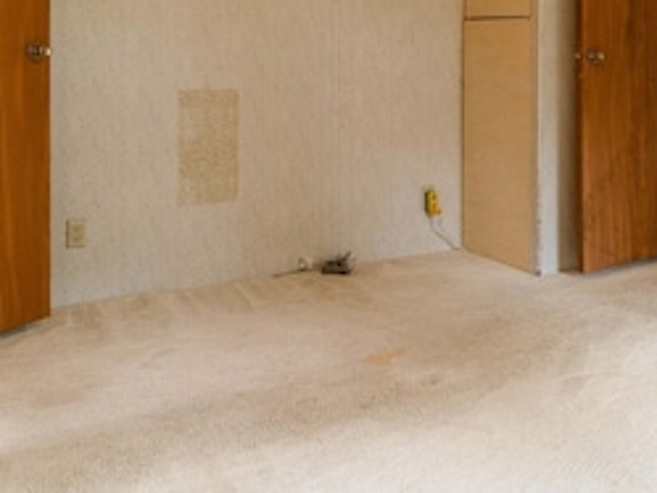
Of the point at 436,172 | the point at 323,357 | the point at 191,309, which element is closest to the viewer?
the point at 323,357

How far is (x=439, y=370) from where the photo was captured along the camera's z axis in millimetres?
2986

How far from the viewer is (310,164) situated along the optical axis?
14.4 ft

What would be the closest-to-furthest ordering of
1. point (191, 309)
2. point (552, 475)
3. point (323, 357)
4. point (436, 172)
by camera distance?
point (552, 475)
point (323, 357)
point (191, 309)
point (436, 172)

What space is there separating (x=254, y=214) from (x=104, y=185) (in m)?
0.67

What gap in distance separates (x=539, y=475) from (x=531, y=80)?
2332mm

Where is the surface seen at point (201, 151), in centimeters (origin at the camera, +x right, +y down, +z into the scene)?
(-55, -44, 418)

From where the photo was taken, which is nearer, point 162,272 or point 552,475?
point 552,475

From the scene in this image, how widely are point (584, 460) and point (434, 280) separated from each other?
6.31ft

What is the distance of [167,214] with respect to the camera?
416 centimetres

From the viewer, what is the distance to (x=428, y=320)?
11.6 feet

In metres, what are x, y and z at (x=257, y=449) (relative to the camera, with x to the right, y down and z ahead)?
(-0.17, 0.53, 2.50)

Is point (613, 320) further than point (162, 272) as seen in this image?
No

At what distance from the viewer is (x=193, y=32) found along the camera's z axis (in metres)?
4.07

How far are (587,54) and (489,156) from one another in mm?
814

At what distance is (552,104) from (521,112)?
18 centimetres

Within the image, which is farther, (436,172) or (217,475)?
(436,172)

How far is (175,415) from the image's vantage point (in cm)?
279

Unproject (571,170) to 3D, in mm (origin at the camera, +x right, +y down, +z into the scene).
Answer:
(1175, -365, 4152)

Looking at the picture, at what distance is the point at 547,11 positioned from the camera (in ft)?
13.0

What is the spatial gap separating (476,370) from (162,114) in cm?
192

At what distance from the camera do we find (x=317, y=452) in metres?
2.45

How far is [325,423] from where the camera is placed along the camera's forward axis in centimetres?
263
